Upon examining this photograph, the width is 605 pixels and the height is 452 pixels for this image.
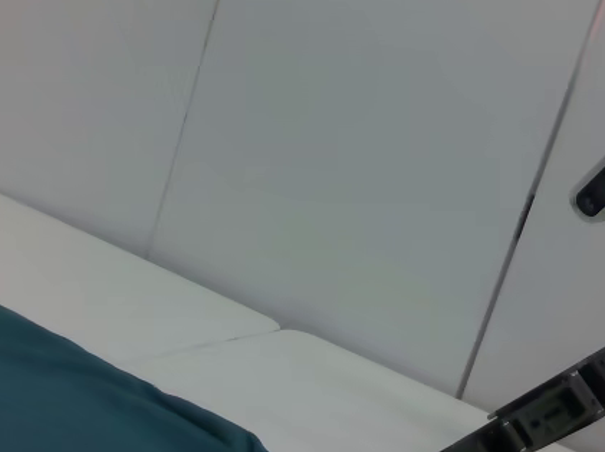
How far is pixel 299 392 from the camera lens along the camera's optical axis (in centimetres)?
72.0

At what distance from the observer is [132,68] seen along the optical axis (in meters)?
1.005

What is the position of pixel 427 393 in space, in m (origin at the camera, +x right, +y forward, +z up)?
(0.117, 0.837, -0.159)

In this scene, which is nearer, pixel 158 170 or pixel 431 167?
pixel 431 167

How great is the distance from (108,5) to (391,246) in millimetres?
443

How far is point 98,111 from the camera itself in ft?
3.370

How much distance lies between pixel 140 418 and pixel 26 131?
624 millimetres

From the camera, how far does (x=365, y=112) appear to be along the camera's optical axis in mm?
887

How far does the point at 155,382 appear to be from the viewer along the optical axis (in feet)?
2.086

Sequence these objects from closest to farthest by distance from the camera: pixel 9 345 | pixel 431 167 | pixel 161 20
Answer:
pixel 9 345 → pixel 431 167 → pixel 161 20

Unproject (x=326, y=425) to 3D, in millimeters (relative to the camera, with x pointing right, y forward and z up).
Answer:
(18, 665, -151)

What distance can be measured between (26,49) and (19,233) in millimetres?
266

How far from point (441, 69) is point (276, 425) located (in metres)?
0.399

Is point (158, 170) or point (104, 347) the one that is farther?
point (158, 170)

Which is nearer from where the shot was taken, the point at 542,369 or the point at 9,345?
the point at 9,345

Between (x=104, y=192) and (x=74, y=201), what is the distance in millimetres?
46

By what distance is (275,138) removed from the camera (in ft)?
3.053

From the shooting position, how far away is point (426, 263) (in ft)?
2.840

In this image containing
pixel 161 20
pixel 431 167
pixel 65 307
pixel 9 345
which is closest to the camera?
pixel 9 345

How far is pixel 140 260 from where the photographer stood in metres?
0.984

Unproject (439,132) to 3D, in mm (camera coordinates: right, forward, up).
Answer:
(131, 857, 90)

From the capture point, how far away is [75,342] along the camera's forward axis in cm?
66.4

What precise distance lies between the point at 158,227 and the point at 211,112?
14.7cm
